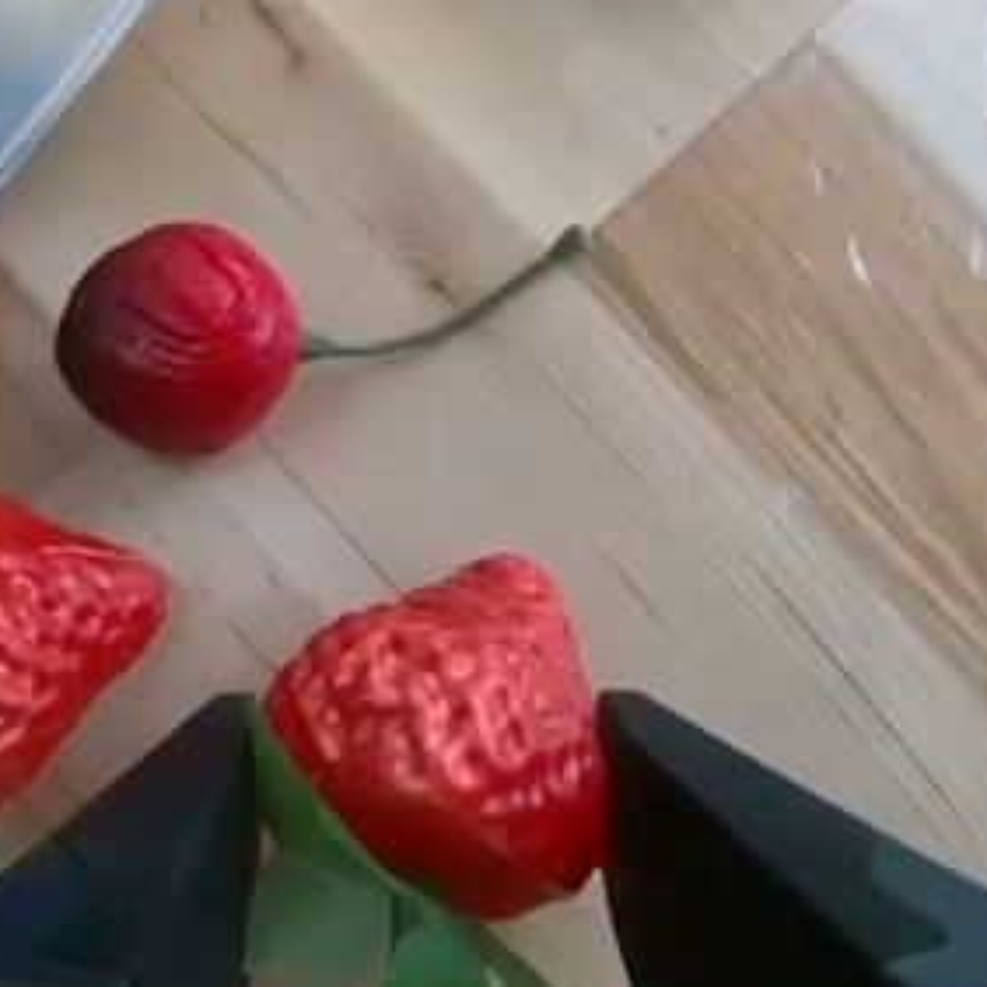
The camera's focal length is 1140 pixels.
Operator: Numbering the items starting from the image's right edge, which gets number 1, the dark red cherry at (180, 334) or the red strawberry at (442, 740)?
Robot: the red strawberry
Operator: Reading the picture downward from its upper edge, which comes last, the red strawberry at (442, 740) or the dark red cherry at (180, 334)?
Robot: the red strawberry
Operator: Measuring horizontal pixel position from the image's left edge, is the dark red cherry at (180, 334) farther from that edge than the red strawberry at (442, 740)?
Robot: no
